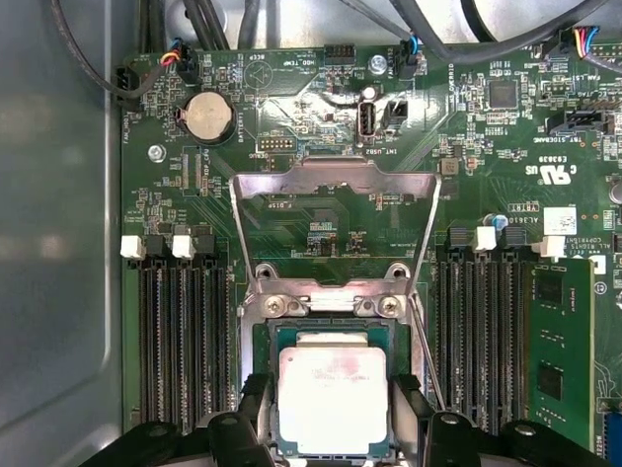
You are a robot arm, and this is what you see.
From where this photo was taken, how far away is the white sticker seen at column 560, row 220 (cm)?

16.0 centimetres

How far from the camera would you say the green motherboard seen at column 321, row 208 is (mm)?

165 millimetres

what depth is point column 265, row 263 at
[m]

0.165 metres

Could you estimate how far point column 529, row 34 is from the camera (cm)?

15.5 centimetres

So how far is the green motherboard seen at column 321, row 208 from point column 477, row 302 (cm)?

7.4 centimetres

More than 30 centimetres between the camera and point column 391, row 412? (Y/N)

N

